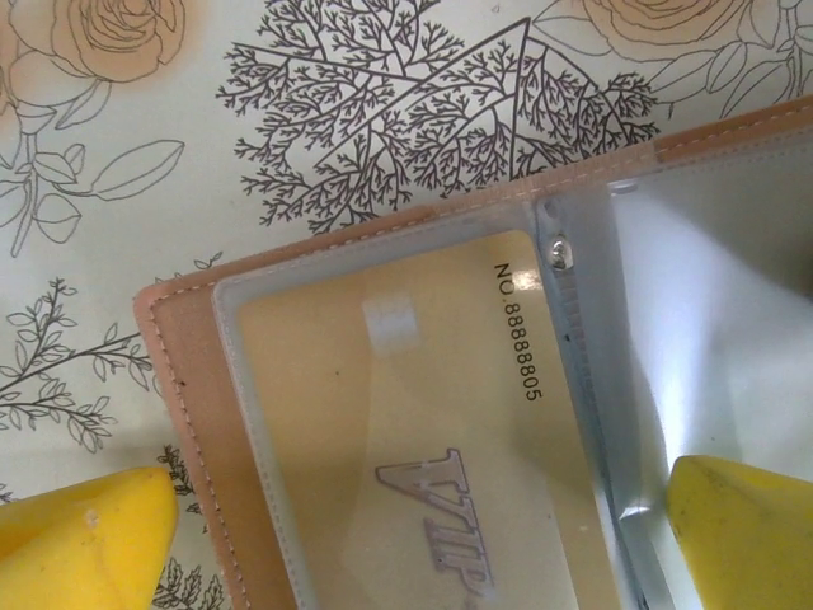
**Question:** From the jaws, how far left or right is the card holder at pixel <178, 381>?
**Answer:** About 4.7 cm to the left.

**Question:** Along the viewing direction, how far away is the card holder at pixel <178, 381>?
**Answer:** 9.6 cm or so.

